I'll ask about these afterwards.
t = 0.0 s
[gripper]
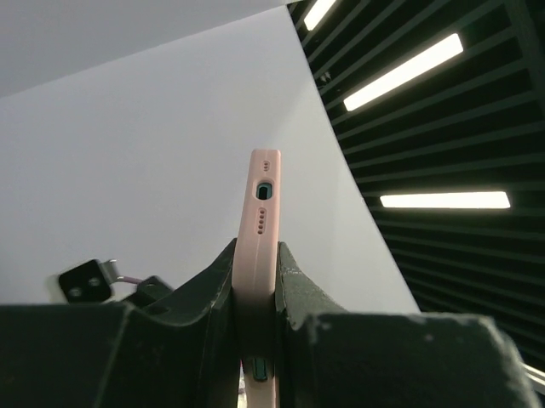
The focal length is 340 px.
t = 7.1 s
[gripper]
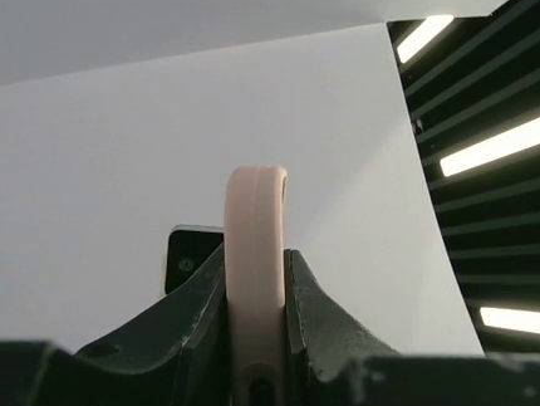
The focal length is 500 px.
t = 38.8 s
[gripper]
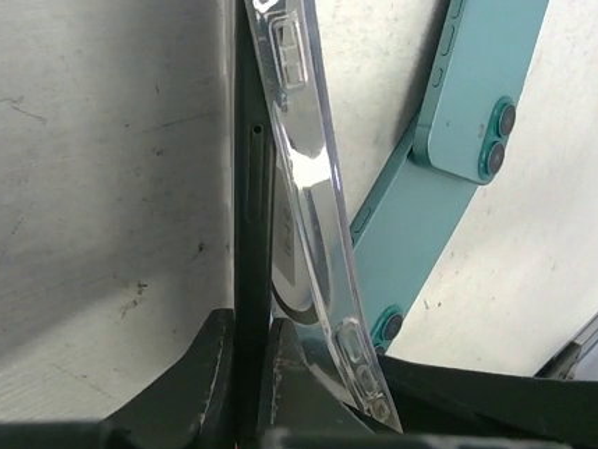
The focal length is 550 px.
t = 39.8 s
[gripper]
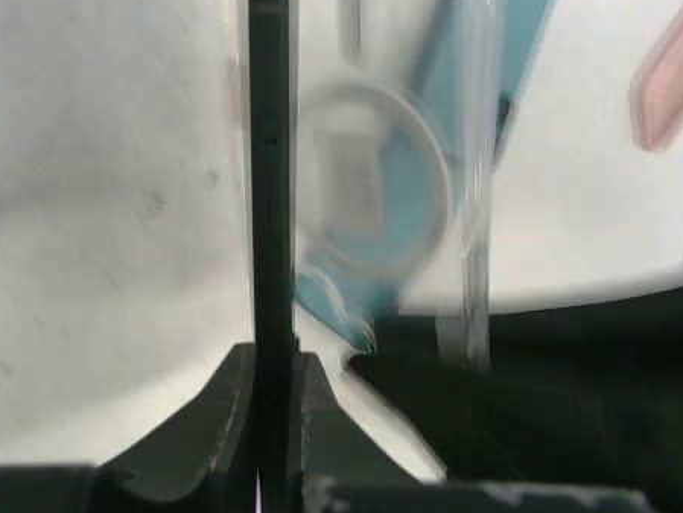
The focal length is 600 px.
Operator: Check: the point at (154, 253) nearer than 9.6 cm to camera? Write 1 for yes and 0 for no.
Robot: 0
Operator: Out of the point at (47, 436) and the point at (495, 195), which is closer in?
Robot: The point at (47, 436)
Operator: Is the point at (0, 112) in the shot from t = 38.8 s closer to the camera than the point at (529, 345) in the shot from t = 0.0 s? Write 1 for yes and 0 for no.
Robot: 1
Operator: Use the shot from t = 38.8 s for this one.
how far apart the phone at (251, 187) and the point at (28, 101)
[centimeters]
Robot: About 6 cm
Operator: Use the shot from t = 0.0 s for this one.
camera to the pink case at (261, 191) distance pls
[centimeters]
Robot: About 12 cm
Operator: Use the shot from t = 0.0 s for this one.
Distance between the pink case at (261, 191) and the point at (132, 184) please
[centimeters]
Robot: About 77 cm
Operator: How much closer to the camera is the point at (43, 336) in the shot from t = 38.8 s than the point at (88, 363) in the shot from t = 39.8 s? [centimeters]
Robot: 7 cm
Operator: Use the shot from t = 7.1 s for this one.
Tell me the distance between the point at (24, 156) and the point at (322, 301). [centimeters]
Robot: About 89 cm
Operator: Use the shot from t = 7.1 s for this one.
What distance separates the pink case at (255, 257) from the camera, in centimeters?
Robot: About 11 cm
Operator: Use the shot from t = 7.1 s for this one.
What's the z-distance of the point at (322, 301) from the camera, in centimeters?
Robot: About 10 cm
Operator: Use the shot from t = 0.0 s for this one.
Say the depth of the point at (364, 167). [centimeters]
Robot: About 299 cm
